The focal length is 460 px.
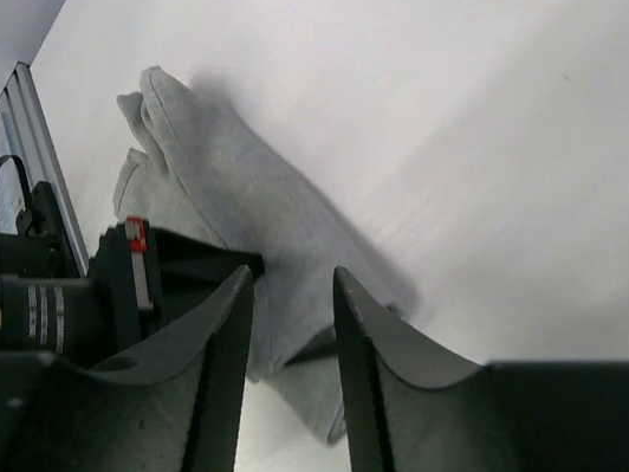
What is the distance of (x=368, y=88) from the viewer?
270mm

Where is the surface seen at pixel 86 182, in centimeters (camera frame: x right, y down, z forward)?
(-22.5, -5.3, 44.6)

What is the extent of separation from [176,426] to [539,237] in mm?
195

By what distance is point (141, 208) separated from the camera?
1.239 feet

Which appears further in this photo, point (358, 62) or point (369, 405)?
point (358, 62)

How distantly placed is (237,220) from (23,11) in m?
0.473

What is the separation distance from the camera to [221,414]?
82 mm

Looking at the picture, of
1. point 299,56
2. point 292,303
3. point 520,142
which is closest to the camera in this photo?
point 520,142

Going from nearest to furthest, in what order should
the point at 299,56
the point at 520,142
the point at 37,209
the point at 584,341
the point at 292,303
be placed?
the point at 584,341 → the point at 520,142 → the point at 292,303 → the point at 299,56 → the point at 37,209

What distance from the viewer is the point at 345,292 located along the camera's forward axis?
118 mm

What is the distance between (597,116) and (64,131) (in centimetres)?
49.0

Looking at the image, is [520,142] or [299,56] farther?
[299,56]

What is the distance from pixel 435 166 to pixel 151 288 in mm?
153

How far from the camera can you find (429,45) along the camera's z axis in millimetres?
250

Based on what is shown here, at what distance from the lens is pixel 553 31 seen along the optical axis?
0.215 meters

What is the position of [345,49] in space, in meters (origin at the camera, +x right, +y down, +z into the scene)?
(0.019, -0.115, 0.283)

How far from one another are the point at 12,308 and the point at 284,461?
0.176 m

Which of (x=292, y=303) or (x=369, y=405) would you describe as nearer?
(x=369, y=405)

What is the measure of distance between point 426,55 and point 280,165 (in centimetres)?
10.9

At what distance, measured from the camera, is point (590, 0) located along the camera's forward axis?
20.7 centimetres

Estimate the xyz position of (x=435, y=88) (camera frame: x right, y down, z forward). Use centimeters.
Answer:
(6.4, -7.9, 24.6)

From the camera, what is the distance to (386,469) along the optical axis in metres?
0.064

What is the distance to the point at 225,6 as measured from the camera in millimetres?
354
